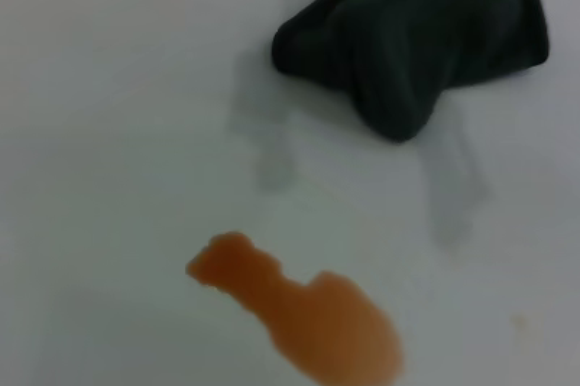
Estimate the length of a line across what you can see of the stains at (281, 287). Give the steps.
Real span ~ 8.0 cm
Edges: (220, 234), (391, 383)
Apparent span = sqrt((391 - 220)**2 + (383 - 234)**2) = 227 px
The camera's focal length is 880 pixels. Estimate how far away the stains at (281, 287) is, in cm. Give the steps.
Depth = focal length * real span / apparent span = 880 * 8.0 / 227 = 31.0 cm
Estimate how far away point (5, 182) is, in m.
0.317
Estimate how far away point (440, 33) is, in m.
0.361
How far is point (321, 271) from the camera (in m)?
0.318
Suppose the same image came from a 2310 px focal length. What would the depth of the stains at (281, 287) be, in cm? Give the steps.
Depth = focal length * real span / apparent span = 2310 * 8.0 / 227 = 81.4 cm
